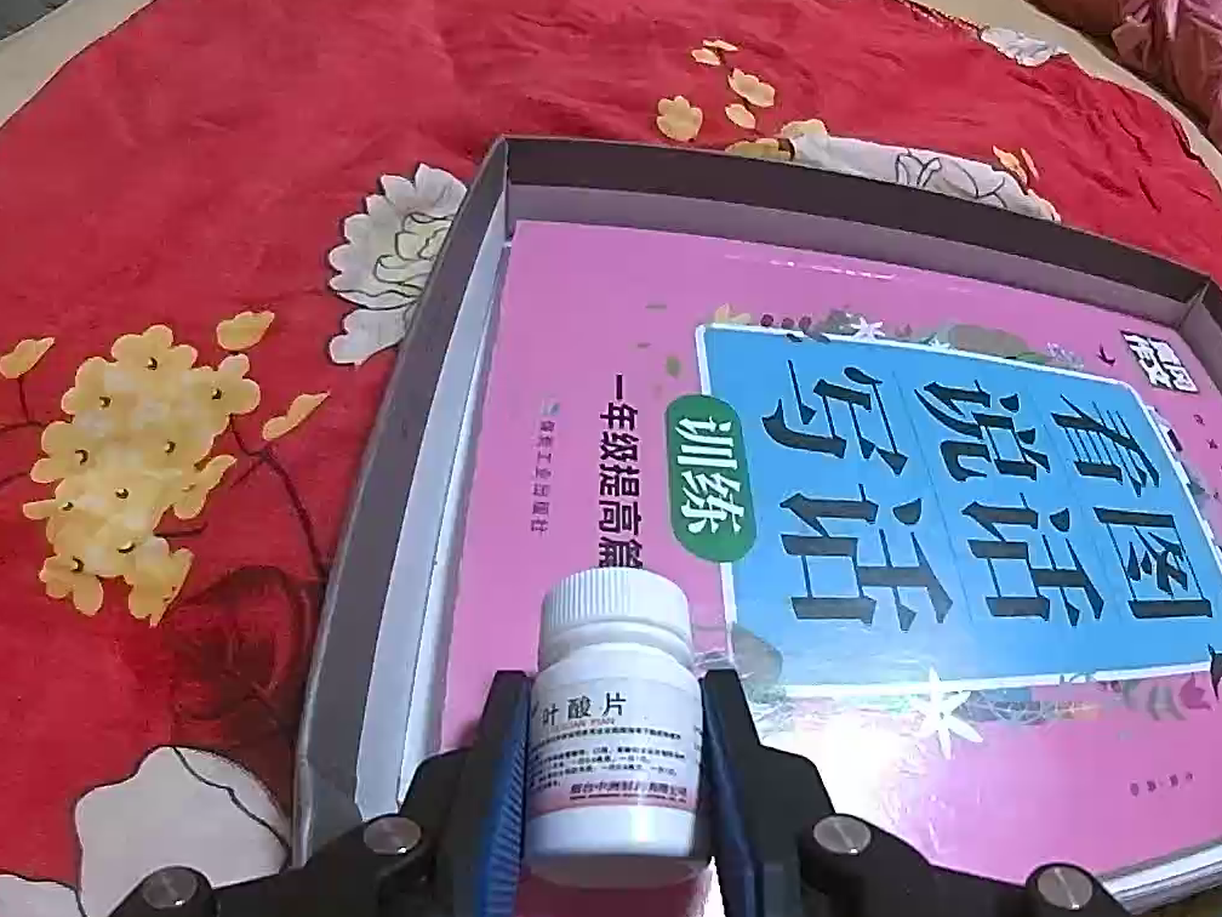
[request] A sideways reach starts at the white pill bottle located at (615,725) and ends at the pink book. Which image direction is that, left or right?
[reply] Right
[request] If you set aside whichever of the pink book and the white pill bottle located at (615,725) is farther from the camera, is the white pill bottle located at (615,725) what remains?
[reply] Yes
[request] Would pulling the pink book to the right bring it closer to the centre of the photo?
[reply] No
